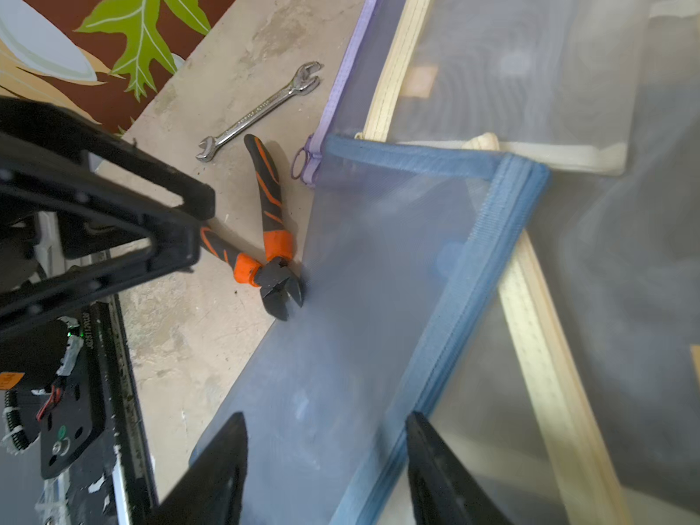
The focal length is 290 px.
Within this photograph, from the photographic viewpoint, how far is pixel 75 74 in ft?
1.201

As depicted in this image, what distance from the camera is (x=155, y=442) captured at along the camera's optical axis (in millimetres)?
210

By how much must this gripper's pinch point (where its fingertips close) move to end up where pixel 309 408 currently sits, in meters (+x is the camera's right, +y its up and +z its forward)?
(-0.016, -0.031, 0.080)

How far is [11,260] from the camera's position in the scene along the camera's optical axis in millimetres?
100

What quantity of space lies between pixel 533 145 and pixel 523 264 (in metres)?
0.061

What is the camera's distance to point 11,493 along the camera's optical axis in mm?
245

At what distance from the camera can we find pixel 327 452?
0.163m

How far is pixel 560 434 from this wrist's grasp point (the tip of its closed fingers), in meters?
0.076

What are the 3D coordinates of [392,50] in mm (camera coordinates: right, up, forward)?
(24, 118, 178)

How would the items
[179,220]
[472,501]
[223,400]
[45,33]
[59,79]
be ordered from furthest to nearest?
[59,79]
[45,33]
[223,400]
[179,220]
[472,501]

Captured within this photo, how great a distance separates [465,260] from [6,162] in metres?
0.139

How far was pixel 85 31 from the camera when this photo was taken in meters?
0.349

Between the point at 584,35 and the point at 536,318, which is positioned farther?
the point at 584,35

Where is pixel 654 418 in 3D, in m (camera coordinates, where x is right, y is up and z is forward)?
(0.098, -0.047, 0.105)

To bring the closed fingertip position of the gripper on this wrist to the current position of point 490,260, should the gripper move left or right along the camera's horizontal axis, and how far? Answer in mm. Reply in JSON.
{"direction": "right", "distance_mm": 59}

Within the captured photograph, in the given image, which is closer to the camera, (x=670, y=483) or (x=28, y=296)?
(x=28, y=296)

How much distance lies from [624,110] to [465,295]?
0.345 feet

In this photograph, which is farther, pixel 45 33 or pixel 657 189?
pixel 45 33

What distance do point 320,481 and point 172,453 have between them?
120 mm

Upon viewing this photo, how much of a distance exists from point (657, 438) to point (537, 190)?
0.083 meters

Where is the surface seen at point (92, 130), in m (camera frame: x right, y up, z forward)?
(-0.117, 0.056, 0.123)

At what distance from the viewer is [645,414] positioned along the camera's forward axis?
0.350 feet

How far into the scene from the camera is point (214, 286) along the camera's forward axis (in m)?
0.235

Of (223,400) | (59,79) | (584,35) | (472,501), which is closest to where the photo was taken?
(472,501)

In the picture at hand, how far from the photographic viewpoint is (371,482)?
0.121 m

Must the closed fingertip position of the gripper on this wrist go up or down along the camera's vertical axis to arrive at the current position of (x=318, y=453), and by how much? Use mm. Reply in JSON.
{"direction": "down", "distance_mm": 50}

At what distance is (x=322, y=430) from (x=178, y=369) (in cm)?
13.3
